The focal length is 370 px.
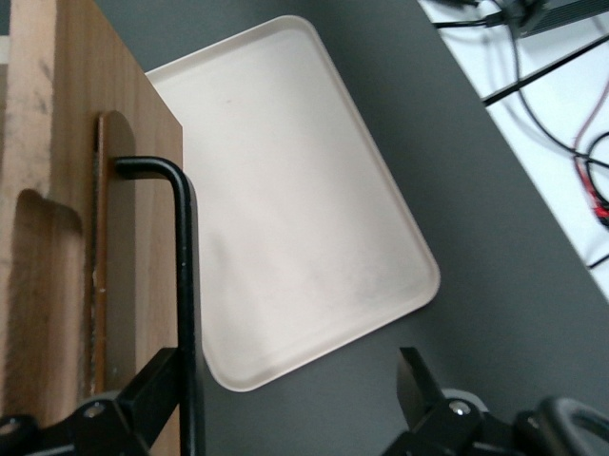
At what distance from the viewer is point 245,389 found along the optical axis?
396mm

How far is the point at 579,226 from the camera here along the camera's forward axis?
0.43 meters

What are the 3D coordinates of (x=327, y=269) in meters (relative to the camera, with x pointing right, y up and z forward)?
(0.022, -0.046, 0.416)

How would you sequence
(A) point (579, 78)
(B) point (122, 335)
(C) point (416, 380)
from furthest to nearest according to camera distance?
1. (A) point (579, 78)
2. (B) point (122, 335)
3. (C) point (416, 380)

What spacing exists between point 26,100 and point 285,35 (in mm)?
386

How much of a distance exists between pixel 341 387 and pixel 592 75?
1.603ft

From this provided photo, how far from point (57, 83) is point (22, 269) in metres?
0.07

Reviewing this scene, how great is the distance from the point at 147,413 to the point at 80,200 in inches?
3.25

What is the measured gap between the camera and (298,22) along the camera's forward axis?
0.45 metres

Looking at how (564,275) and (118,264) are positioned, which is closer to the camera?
(118,264)

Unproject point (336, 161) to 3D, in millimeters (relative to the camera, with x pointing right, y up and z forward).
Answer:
(33, 80, 434)

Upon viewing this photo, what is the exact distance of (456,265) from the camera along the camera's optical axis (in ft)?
1.37

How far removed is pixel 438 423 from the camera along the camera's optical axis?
0.09 meters

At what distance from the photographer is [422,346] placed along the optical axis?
0.41 m

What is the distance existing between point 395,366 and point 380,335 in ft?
0.12

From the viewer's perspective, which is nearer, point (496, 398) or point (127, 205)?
point (127, 205)

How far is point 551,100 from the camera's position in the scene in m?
0.45

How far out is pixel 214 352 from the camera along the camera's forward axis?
403 mm

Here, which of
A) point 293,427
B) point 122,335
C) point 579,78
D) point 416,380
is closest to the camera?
point 416,380

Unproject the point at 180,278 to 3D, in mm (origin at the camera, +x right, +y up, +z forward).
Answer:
(-51, -20, 146)

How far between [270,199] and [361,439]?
0.922 ft

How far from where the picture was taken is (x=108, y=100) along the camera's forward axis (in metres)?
0.17

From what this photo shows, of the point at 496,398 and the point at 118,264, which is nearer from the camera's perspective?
the point at 118,264
